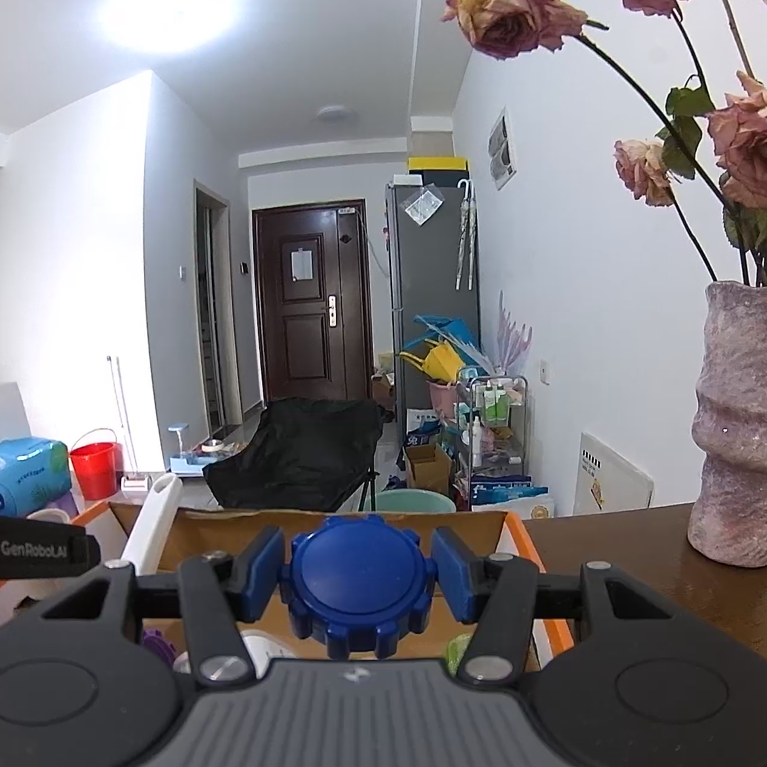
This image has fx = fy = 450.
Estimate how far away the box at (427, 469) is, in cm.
215.4
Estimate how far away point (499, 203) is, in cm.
198.2
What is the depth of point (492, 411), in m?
1.711
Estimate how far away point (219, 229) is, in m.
3.631
